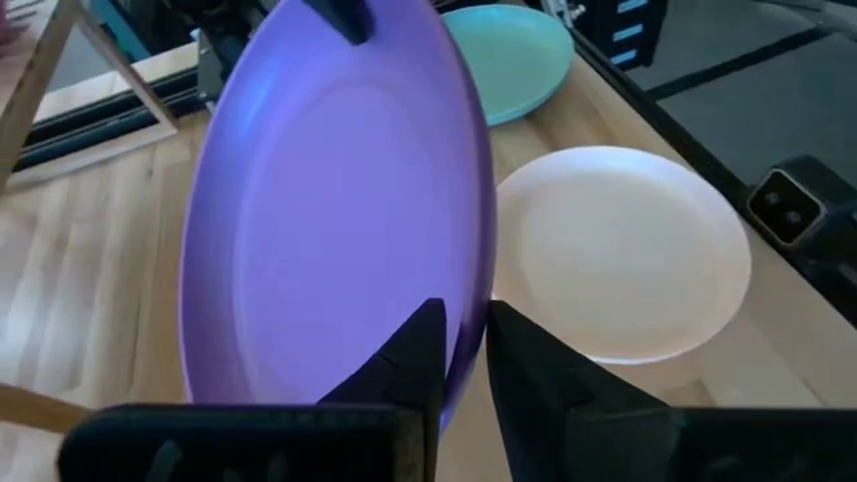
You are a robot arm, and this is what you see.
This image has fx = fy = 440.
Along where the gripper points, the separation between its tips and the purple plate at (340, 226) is 2.4 inches.
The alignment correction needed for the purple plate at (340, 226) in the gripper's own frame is 1.8 inches left and 0.2 inches up.
